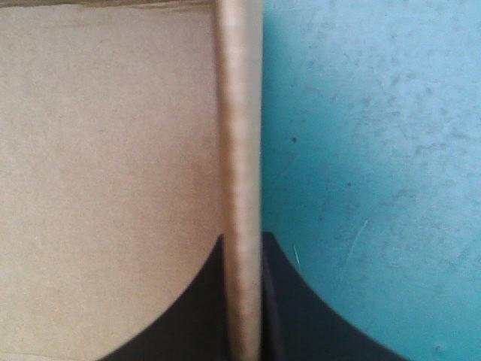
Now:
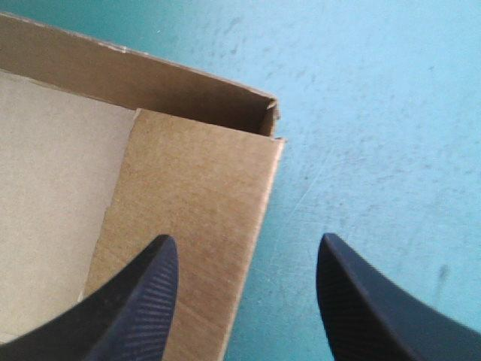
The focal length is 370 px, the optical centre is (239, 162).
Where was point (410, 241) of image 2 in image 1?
[462, 252]
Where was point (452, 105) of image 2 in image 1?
out of view
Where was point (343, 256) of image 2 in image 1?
on the gripper
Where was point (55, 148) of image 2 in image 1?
out of view
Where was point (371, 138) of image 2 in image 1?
[414, 77]
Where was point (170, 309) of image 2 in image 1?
on the gripper
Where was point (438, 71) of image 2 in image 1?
out of view
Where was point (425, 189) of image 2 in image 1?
out of view
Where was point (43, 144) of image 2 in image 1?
out of view
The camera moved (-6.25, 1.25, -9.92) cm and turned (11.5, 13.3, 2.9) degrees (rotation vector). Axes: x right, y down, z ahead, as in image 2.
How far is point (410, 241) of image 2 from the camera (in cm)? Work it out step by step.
Same point in image 1: (462, 252)
Lens distortion: small
Without the rotation = (462, 252) rotated by (-11.5, -13.3, -2.9) degrees = (373, 312)
Disparity in y = 312 - 241 = 71 px
Pixels from centre = 312 - 162 = 150 px
Depth = (focal length * move down - pixels from centre * move ahead) / disparity = (370 * 1.25 - 150 * (-9.92)) / 71 = (462.5 - (-1488)) / 71 = 1950.5 / 71 = 27.5 cm
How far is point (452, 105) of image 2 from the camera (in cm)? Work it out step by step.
Same point in image 1: out of view, so can't triangulate
Depth ≈ 27.1 cm
